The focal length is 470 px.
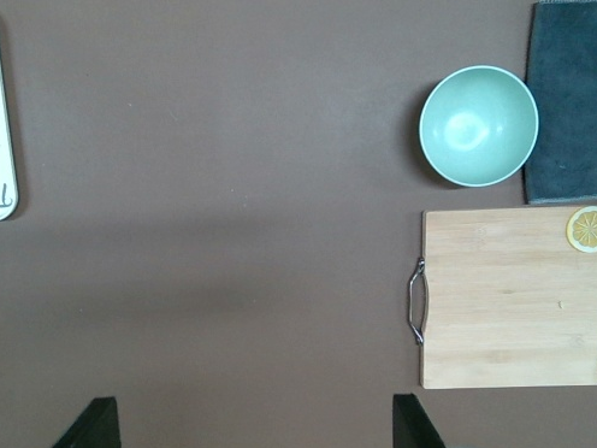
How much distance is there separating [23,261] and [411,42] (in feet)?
1.858

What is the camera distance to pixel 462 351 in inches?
23.91

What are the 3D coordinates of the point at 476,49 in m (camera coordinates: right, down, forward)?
(0.214, -0.210, 0.567)

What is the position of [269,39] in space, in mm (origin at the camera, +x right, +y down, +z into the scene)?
(-36, -223, 564)

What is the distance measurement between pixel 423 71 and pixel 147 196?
37.5 cm

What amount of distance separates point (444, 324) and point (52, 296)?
51.7 centimetres

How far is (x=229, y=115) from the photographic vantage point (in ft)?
1.890

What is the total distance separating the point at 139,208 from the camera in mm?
591

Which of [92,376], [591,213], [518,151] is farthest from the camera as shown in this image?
[92,376]

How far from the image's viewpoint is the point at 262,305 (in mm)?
608

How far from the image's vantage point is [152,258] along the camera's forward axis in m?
0.600

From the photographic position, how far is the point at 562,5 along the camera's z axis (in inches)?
21.97

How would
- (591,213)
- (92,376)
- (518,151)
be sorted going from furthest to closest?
(92,376), (591,213), (518,151)

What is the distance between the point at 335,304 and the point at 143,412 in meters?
0.304

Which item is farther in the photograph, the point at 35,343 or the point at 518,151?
the point at 35,343

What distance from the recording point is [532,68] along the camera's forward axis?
0.566 meters

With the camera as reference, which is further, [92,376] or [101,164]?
[92,376]

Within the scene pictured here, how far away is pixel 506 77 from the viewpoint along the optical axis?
52.7cm

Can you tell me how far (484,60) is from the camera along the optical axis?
0.568 metres

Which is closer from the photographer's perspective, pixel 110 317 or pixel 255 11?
pixel 255 11

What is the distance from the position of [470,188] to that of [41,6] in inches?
22.53

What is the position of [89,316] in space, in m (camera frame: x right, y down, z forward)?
(-0.279, 0.123, 0.611)

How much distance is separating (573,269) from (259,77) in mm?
461
